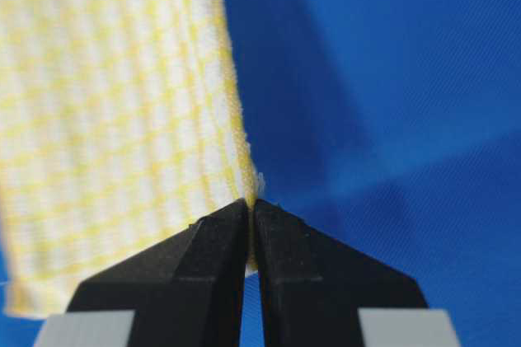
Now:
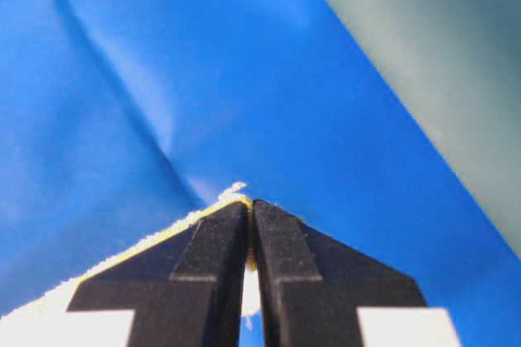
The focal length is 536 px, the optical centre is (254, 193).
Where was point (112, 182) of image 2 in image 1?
out of view
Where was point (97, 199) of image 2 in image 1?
out of view
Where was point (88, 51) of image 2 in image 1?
out of view
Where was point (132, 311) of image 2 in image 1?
on the gripper
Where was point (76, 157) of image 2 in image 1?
out of view
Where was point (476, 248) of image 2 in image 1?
out of view
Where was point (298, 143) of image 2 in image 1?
out of view
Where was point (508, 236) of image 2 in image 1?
out of view
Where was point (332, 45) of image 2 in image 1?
out of view
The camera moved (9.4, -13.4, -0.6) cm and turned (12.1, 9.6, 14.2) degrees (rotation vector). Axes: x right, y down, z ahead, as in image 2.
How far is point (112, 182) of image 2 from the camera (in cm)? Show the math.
Match in image 1: out of view, so can't triangulate
Depth ~ 28.8 cm
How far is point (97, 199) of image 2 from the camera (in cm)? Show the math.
Match in image 1: out of view, so can't triangulate
Depth ~ 28.5 cm
